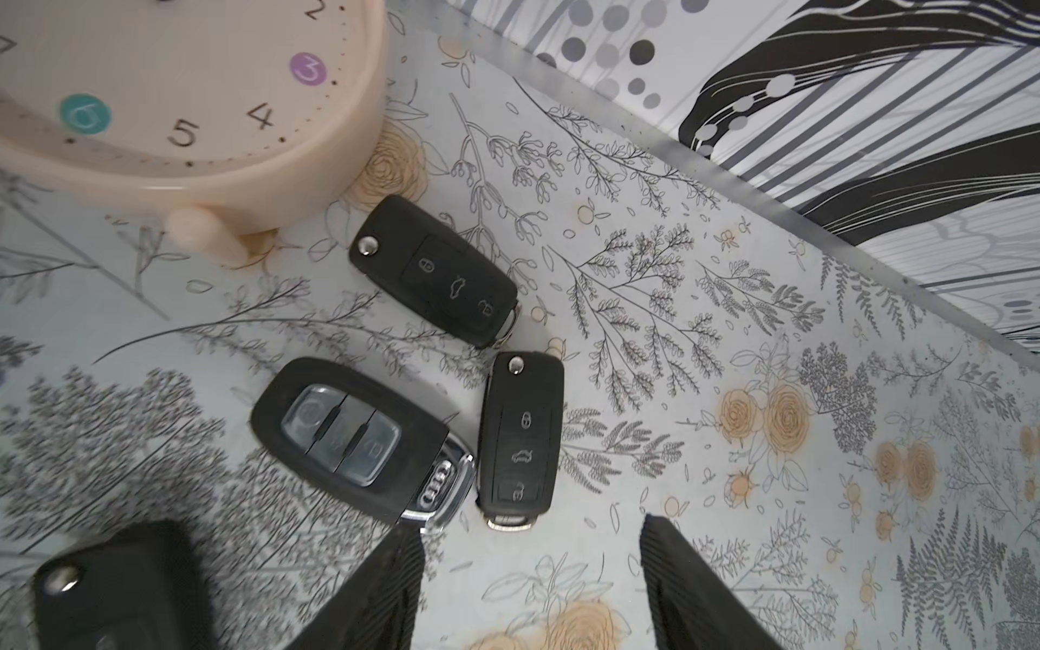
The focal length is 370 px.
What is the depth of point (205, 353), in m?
0.129
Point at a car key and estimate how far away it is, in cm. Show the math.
Pixel: (520, 440)
Edge pixels: (479, 436), (560, 443)
Span in pixels = √((560 − 479)² + (443 − 436)²) = 81 px
True span ≈ 3.5 cm
Depth = focal length × true span / span in pixels = 370 × 3.5 / 81 = 16.0 cm
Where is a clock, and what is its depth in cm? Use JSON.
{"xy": [168, 112], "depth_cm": 10.6}
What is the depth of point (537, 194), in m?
0.180
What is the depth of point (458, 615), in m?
0.152
